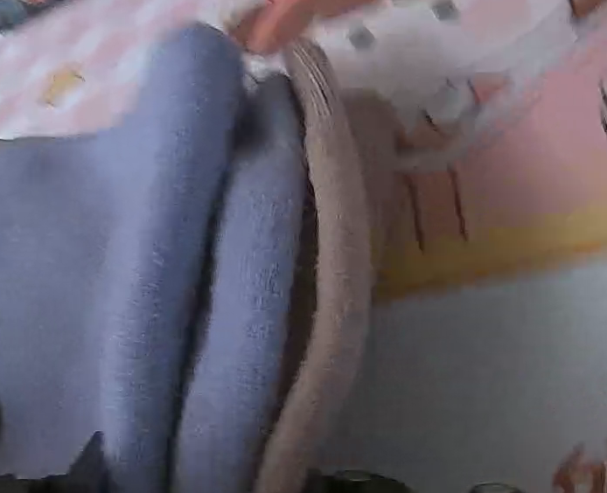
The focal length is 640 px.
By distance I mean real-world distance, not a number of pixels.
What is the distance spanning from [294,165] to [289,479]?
0.069 meters

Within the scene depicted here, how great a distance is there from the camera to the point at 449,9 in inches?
9.54

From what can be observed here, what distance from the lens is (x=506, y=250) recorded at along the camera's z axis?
17.9 cm

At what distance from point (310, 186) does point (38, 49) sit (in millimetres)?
371

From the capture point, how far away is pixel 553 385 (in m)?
0.153

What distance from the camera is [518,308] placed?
16.8cm

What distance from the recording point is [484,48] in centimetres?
22.2

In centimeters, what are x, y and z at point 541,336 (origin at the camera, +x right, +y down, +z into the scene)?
(6.3, 2.2, 16.1)

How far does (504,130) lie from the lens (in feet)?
0.659

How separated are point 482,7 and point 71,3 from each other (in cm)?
33.5

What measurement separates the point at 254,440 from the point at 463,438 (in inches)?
2.59

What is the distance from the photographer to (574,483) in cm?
13.8

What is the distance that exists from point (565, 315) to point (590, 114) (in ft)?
0.220

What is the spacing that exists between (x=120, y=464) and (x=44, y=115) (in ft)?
1.003

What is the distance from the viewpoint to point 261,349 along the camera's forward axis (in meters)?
0.125

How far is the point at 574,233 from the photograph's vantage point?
0.171 metres

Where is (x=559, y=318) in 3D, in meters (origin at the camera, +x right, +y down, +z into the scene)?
(0.068, 0.018, 0.161)

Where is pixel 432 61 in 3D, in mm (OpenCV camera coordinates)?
(49, -68, 232)
